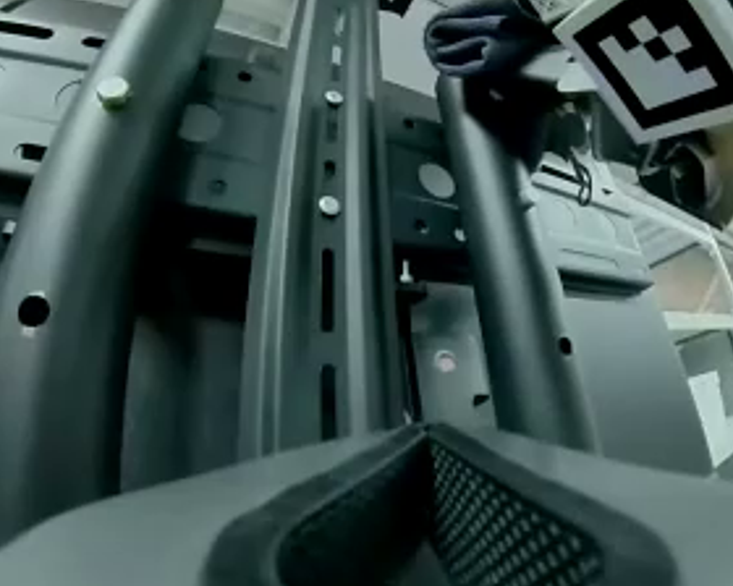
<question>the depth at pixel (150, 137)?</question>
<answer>14.8 cm</answer>
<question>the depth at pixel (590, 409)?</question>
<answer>17.8 cm</answer>
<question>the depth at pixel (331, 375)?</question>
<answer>18.4 cm</answer>
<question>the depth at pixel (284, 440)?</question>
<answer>16.3 cm</answer>
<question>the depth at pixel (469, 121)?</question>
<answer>24.4 cm</answer>
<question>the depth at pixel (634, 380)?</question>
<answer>39.3 cm</answer>
